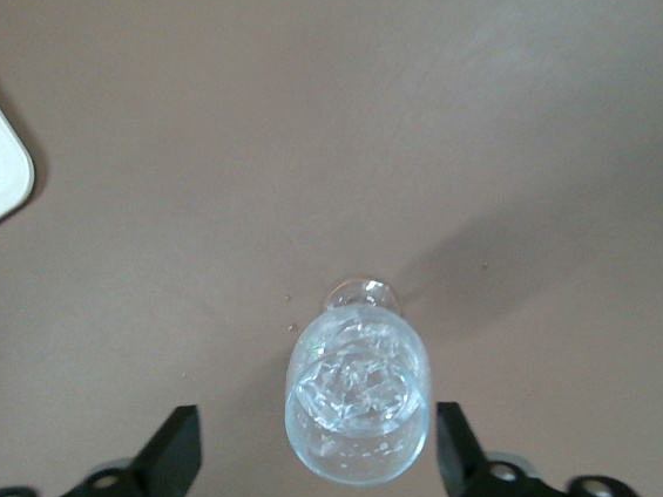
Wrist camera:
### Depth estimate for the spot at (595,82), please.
359 millimetres.

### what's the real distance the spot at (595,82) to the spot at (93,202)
438 millimetres.

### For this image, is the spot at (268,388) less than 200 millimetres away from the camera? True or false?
False.

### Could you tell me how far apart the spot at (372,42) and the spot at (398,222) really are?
149 millimetres.

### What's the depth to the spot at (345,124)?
381 millimetres.

